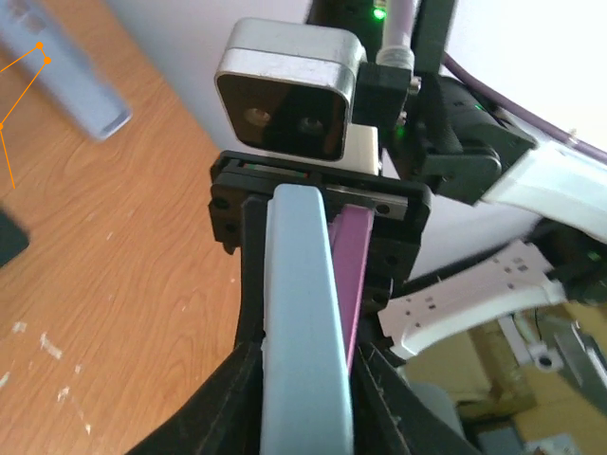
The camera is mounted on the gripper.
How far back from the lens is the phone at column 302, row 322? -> 0.07 m.
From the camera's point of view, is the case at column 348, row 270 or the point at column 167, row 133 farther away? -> The point at column 167, row 133 is further away.
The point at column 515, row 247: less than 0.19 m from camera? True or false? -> false
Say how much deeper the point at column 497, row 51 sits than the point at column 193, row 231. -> About 0.11 m further away.
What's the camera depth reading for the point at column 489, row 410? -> It's about 3.01 m away.
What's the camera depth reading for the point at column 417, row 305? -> Roughly 0.45 m.
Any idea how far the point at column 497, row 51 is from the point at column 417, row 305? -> About 0.41 m, straight-line.
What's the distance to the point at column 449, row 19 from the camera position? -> It's roughly 0.19 m from the lens.
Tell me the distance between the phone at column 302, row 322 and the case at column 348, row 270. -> Somewhere around 0.07 m.
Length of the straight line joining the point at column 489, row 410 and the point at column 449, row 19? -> Best guess: 3.56 m.
